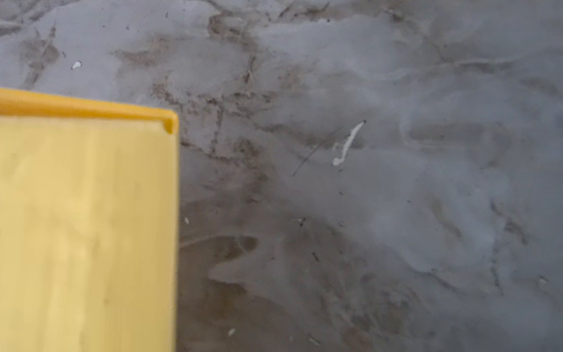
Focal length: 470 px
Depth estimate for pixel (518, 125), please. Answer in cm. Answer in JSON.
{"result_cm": 19.6}
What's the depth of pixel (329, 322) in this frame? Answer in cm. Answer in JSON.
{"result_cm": 17.2}
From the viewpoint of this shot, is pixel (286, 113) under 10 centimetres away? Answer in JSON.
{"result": false}
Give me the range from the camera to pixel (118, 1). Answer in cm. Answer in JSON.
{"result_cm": 18.7}
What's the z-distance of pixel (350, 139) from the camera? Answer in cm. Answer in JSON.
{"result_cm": 18.7}
